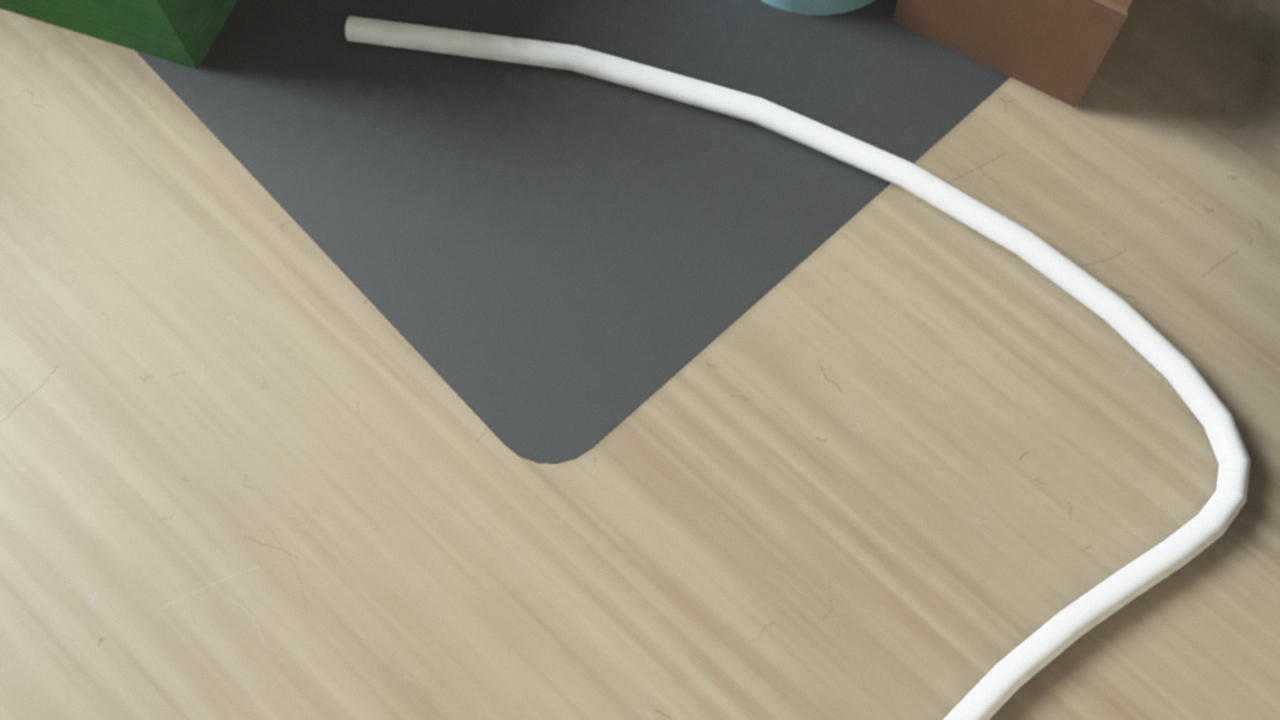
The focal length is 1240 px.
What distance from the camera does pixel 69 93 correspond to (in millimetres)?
301

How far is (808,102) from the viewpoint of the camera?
297mm

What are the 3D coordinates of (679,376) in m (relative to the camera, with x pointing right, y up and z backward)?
(0.009, -0.004, -0.272)

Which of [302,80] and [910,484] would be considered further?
[302,80]

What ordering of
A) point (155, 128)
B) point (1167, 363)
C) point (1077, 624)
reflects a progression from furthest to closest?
1. point (155, 128)
2. point (1167, 363)
3. point (1077, 624)

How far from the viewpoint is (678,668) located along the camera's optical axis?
0.249m

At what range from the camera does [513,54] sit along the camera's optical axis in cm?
29.7

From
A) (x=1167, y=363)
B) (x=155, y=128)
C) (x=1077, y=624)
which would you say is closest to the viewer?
(x=1077, y=624)

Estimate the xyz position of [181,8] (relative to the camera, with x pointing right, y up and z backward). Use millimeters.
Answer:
(-107, 82, -288)

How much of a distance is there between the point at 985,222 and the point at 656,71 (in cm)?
8.4

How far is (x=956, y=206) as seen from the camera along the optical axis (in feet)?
0.920

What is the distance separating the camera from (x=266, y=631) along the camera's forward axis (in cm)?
25.3

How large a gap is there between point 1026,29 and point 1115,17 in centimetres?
2.2

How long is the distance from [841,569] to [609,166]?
107 millimetres

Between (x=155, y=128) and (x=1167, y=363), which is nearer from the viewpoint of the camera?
(x=1167, y=363)

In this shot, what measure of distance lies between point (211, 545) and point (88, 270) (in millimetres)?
74

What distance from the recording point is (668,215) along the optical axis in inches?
11.27

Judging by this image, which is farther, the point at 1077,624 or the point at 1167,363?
the point at 1167,363

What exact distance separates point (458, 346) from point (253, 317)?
1.86 inches

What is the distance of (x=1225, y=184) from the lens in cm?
28.8

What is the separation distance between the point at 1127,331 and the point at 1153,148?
5.1cm

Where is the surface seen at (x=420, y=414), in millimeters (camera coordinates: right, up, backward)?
(-48, -12, -270)

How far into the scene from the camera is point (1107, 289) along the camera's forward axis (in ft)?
0.893
